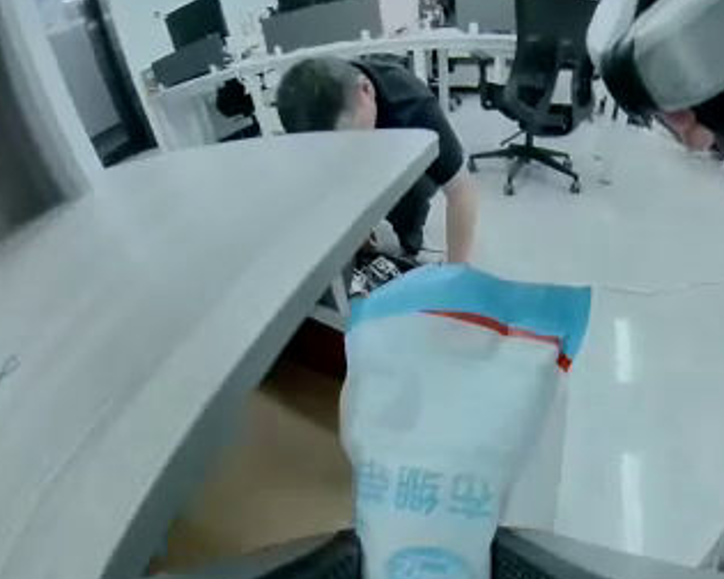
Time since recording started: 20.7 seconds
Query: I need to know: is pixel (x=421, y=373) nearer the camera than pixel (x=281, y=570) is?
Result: no
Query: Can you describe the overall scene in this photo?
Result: The photo shows a bright office with a pale table, a shiny light floor, and desks in the background. A white and blue packet with Chinese characters is held up close to the camera. Behind it, a person in dark clothes bends down near the table, and a black office chair stands further back.
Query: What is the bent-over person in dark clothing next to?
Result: The person is next to the large pale table.
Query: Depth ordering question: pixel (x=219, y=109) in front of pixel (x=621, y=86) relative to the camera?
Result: no
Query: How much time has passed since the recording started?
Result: 20.7 seconds have passed since the recording started.
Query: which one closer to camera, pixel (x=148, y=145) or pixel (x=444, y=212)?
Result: pixel (x=444, y=212)
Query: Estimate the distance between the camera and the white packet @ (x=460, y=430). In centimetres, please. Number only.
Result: 10
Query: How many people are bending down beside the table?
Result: One person
